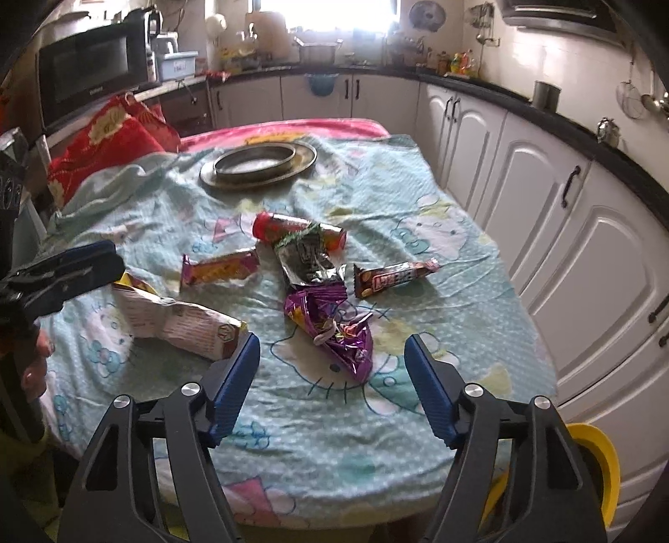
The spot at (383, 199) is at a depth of 32.1 centimetres.
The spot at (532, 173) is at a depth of 56.1 centimetres.
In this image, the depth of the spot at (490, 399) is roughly 6.6 centimetres.
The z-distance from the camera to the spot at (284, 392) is 15.8 centimetres.
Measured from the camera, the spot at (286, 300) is 19.6 centimetres away.
